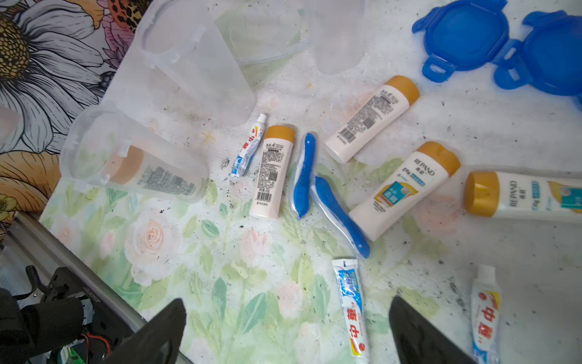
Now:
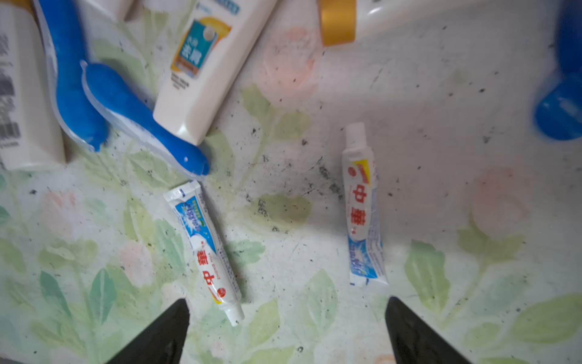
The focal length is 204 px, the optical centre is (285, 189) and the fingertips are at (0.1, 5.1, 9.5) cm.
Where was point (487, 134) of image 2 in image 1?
out of view
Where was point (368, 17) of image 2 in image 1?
[507, 210]
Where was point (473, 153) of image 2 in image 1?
out of view
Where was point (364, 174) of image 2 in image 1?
[494, 302]
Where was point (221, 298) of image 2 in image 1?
[361, 351]
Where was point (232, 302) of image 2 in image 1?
[368, 358]
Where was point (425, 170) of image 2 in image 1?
[541, 317]
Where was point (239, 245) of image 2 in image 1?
[373, 316]
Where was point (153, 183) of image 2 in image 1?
[323, 250]
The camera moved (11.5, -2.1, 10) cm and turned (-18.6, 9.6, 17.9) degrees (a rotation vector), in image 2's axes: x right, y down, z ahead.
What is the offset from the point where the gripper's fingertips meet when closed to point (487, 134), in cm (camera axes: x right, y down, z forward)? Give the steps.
Same point in image 1: out of view, so can't triangulate
Estimated depth ~ 12.8 cm
Right of the camera ~ 12.7 cm
Down from the camera ~ -3.2 cm
From the fingertips = (right, down, depth) - fingertips = (12.7, -3.2, 12.8) - (0.1, 5.1, 9.5) = (12.6, -8.3, 3.3) cm
Between the fingers? no
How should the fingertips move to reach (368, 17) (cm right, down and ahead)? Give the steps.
Same point in image 1: (507, 210)
Lens distortion: small
Without the rotation = (507, 210) rotated by (18.6, -9.6, -17.9) degrees = (442, 86)
Parallax in x = 442 - 368 = 74 px
Pixels from centre = 442 - 285 = 157 px
Depth = (focal length * move right - pixels from centre * move ahead) / parallax = (204 * 11.5 - 157 * 10) / 74 = (2346 - 1570) / 74 = 776 / 74 = 10.5 cm
Right of the camera ~ 4.3 cm
Down from the camera ~ -8.3 cm
From the fingertips = (right, down, depth) - fingertips = (4.3, -8.3, 10.5) - (0.1, 5.1, 9.5) = (4.2, -13.4, 1.0) cm
Between the fingers? no
